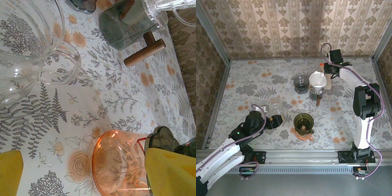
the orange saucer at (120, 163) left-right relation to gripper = right
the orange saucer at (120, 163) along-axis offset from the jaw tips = 12.5 centimeters
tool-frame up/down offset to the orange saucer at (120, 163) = down by 14.6 centimeters
